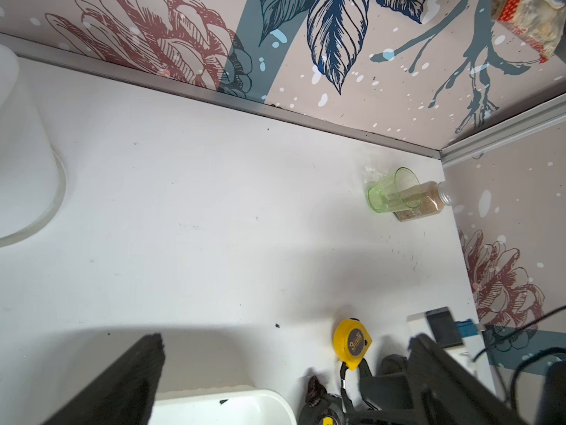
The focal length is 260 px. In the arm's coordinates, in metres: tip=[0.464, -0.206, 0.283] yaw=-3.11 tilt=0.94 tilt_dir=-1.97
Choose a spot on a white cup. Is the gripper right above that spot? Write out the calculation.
White cup: at (0, 162)
Spot straight below the gripper: (174, 313)
Offset right in the picture ≈ -0.137 m
Offset up in the picture ≈ 0.091 m
Picture right, in the arm's axes = (cos(yaw), sin(yaw)) = (cos(-3.11), sin(-3.11)) = (-1.000, -0.032)
Picture up, in the arm's axes = (-sin(yaw), cos(yaw)) = (0.032, -1.000)
Move = offset right × picture right + offset up × picture up = -0.137 × (-1.000, -0.032) + 0.091 × (0.032, -1.000) = (0.140, -0.087) m
Target = tip + move = (0.464, -0.206) + (0.140, -0.087) = (0.604, -0.293) m
Length of the move = √(0.140² + (-0.087)²) = 0.165 m
Lined up (within 0.02 m)? 0.165 ≥ 0.02, so no
